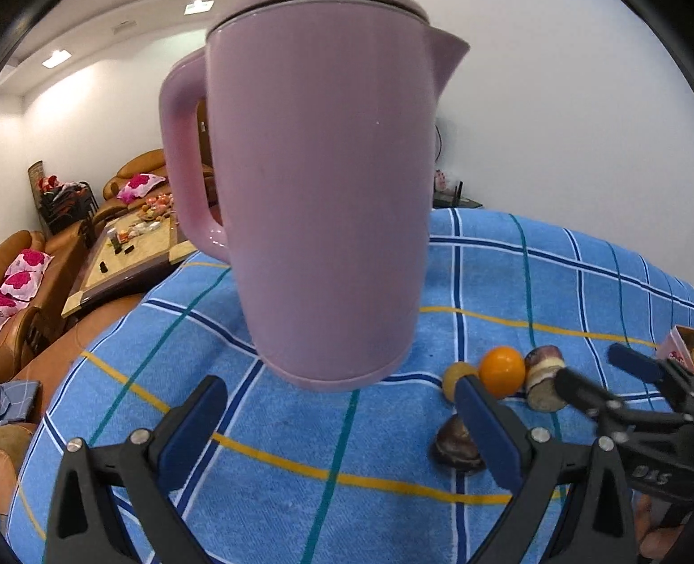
(1) Guess how far the spot at pixel [154, 418] is from the lens.
Solution: ~0.130 m
(2) Estimate depth: the dark brown fruit at pixel [453, 446].
Solution: ~0.122 m
(3) Estimate the camera's range to the orange at pixel [503, 369].
Solution: ~0.153 m
(4) How far is the blue checked cloth at pixel [303, 508] from where the picture was taken?
Solution: ~0.109 m
(5) distance camera the pink kettle at pixel [321, 195]
Solution: ~0.110 m
(6) What's the z-distance of the spot at pixel [205, 381] from the camera?
Solution: ~0.093 m
